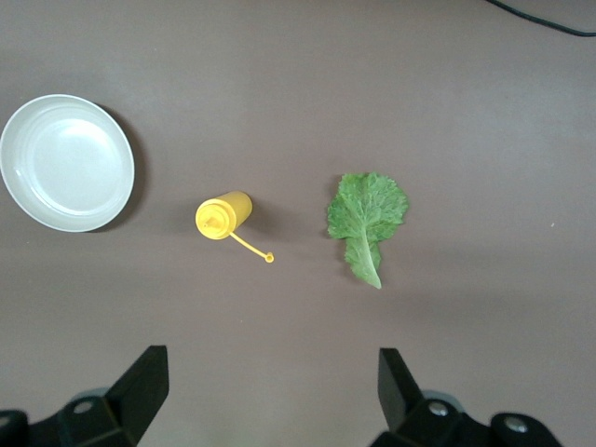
Input: How far is the lettuce at 366,219 from where the picture was taken? Tell me briefly.
Output: 532 mm from the camera.
Input: How far is point 358,266 from where the picture was taken? Tell me briefly.
Output: 539 mm from the camera.
Input: How far is point 161,104 from where the picture was taken? Tell me briefly.
Output: 530 mm from the camera.
Input: How far is point 569,121 from where the picture was taken? Tell me briefly.
Output: 525 mm from the camera.
Input: How far is point 145,302 from where the picture was taken? Tell me briefly.
Output: 587 mm from the camera.
